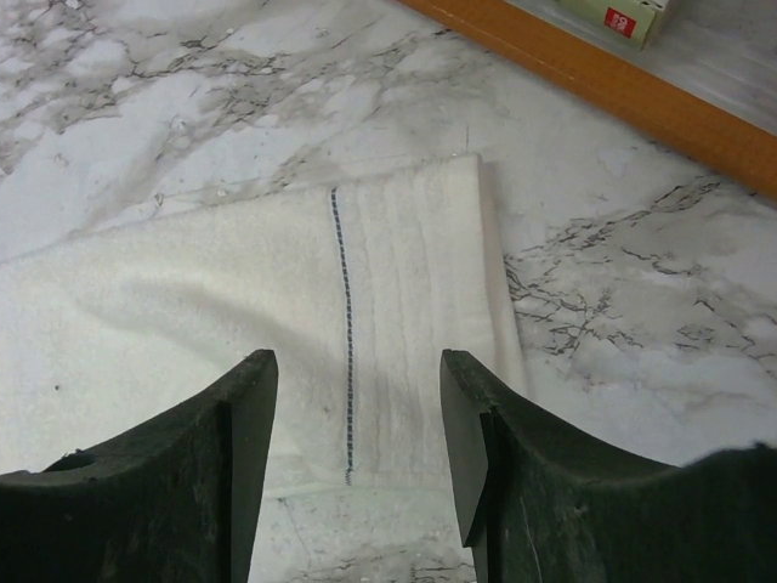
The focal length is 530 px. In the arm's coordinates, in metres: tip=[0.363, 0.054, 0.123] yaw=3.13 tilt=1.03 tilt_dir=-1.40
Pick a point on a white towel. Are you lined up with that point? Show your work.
White towel: at (30, 355)
Going straight down, the gripper lands at: (432, 359)
Gap right in the image ≈ -0.248 m
Gap up in the image ≈ 0.004 m
Image right, in the arm's axes = (cos(yaw), sin(yaw)) = (cos(3.13), sin(3.13)) = (-1.000, 0.012)
Image up, in the arm's axes = (-sin(yaw), cos(yaw)) = (-0.012, -1.000)
Move = gap right · image right + gap up · image up = -0.248 · (-1.000, 0.012) + 0.004 · (-0.012, -1.000) = (0.248, -0.007) m
New position = tip + move = (0.363, 0.054) + (0.248, -0.007) = (0.611, 0.047) m
Distance to move = √(0.248² + (-0.007)²) = 0.248 m
Lined up (within 0.02 m)? 0.248 ≥ 0.02, so no
